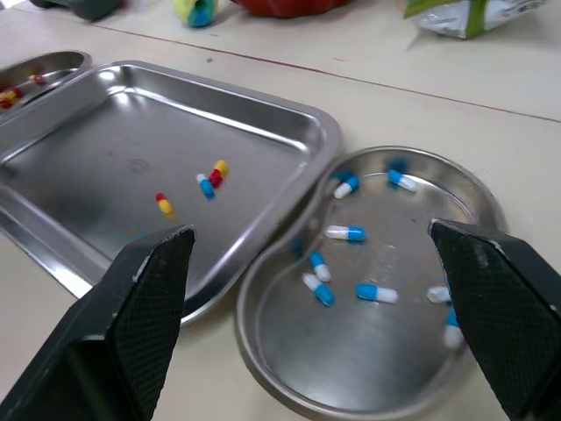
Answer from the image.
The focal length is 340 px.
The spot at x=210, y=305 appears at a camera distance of 17.1 centimetres.
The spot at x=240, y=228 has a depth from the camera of 23.1 centimetres.
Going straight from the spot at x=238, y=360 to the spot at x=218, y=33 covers 42.7 centimetres.
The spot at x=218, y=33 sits 45.3 centimetres from the camera.
